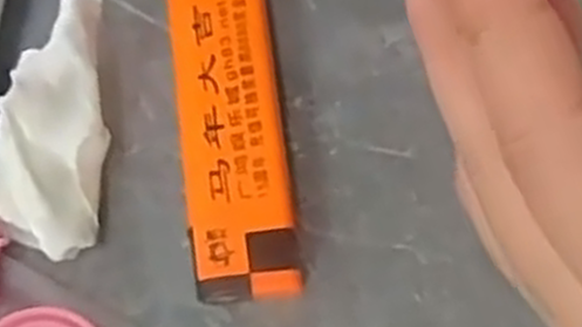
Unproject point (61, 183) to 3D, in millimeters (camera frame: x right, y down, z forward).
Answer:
(-52, 5, 207)

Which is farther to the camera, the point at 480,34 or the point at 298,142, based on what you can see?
the point at 298,142

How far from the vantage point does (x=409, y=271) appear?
8.32 inches

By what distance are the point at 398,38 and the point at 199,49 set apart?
4.9 centimetres

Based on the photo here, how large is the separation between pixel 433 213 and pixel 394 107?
0.03m

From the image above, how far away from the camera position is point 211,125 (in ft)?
0.69

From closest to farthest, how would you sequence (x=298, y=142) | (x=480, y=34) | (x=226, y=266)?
(x=480, y=34)
(x=226, y=266)
(x=298, y=142)

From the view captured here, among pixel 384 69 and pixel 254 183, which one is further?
pixel 384 69

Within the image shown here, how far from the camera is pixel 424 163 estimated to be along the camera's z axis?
218 millimetres

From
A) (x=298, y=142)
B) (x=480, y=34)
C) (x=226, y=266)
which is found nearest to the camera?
(x=480, y=34)

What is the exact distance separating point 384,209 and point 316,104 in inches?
1.17

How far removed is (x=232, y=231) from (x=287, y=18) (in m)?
0.06

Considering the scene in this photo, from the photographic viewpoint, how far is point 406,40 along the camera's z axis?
0.23 metres

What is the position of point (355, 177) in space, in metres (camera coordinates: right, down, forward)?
(0.015, 0.003, 0.218)

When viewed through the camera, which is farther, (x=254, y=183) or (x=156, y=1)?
(x=156, y=1)

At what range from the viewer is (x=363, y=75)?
0.23 m

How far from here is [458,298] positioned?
21.0 cm

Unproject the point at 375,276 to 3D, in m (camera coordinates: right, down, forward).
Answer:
(0.019, 0.025, 0.211)

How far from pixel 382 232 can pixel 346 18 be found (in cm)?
5.4

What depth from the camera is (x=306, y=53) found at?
8.99 inches

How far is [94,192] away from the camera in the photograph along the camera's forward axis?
0.21 metres

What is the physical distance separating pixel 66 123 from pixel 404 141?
0.08 meters

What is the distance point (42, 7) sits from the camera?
229mm
